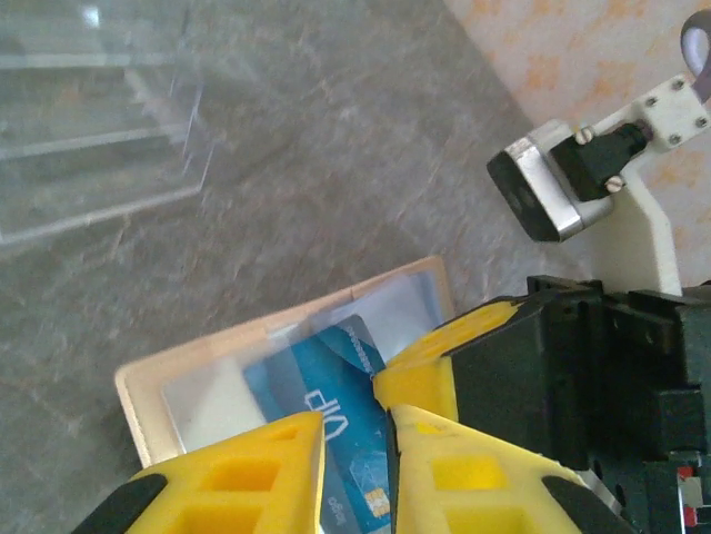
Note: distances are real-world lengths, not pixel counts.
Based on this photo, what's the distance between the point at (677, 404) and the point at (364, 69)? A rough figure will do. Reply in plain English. It's about 38 cm.
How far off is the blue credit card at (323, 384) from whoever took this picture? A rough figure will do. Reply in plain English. About 18 cm.
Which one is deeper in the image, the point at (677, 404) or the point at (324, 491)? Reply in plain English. The point at (324, 491) sits farther back.
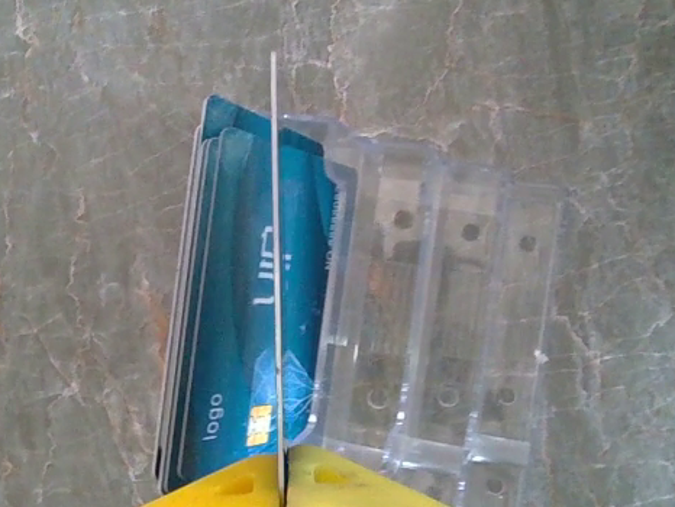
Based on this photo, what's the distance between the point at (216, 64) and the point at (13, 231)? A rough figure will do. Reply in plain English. It's about 13 cm.
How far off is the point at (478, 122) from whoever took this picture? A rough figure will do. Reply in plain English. About 24 cm.
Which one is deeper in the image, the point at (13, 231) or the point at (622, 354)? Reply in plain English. The point at (13, 231) sits farther back.
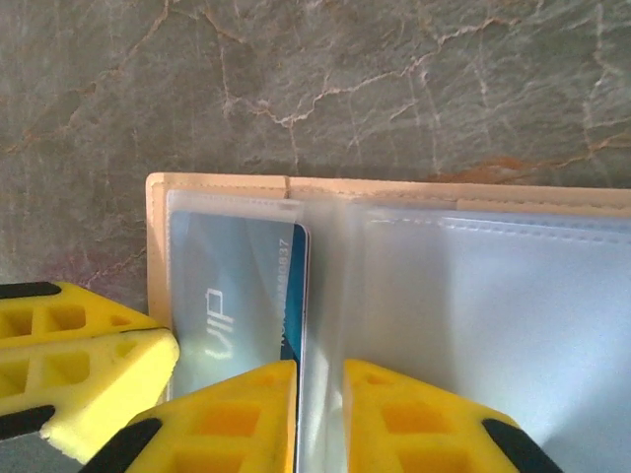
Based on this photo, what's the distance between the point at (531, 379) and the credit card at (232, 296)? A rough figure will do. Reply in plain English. It's about 8 cm.
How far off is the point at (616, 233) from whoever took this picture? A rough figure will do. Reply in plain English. About 7 cm.
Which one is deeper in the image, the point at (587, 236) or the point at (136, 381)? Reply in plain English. The point at (136, 381) sits farther back.
